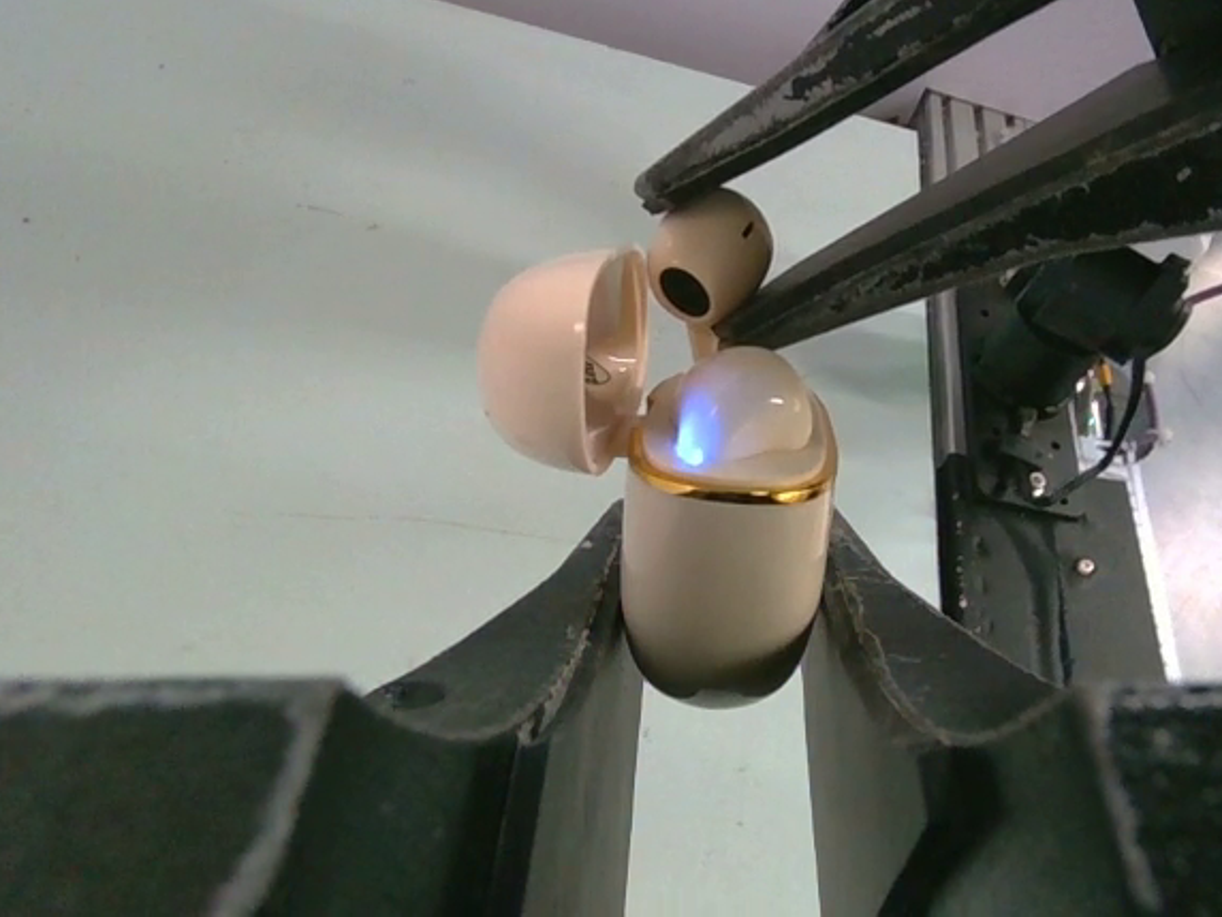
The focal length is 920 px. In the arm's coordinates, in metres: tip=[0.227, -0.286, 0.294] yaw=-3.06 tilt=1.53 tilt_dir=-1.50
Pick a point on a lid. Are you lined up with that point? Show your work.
Lid: at (560, 349)
Where the gripper would land if lowered straight down: (729, 522)
Gap right in the image: about -0.029 m
Gap up in the image: about -0.017 m (as if seen from straight overhead; perspective puts the point's pixel above the landing spot)
Image right, in the arm's axes = (cos(yaw), sin(yaw)) = (cos(-3.06), sin(-3.06)) = (-0.997, -0.082)
Image up, in the arm's axes = (-sin(yaw), cos(yaw)) = (0.082, -0.997)
Move = gap right * image right + gap up * image up = -0.029 * (-0.997, -0.082) + (-0.017) * (0.082, -0.997) = (0.028, 0.019) m
Target = tip + move = (0.227, -0.286) + (0.028, 0.019) = (0.255, -0.267) m
Length of the move = sqrt(0.028^2 + 0.019^2) = 0.034 m
Lined up (within 0.02 m)? 0.034 >= 0.02, so no
